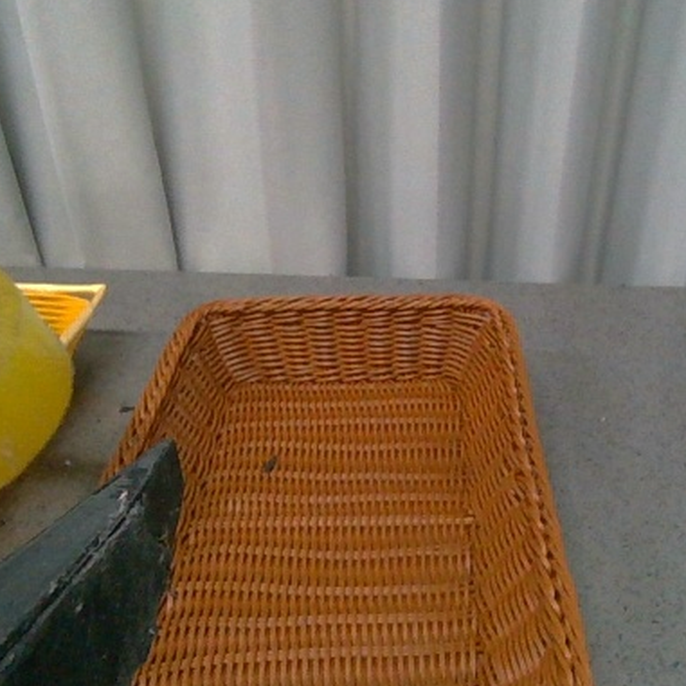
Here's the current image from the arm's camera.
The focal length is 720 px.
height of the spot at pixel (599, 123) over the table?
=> ~0.155 m
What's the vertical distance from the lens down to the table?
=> ~0.344 m
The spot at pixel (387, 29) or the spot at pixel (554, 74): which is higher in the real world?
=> the spot at pixel (387, 29)
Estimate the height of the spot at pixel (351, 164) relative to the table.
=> ~0.112 m
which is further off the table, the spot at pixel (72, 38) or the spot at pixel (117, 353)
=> the spot at pixel (72, 38)
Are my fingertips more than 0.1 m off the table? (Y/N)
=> Y
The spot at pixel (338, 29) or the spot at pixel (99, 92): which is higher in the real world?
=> the spot at pixel (338, 29)
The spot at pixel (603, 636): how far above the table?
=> ~0.000 m
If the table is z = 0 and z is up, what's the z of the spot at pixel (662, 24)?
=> ~0.242 m
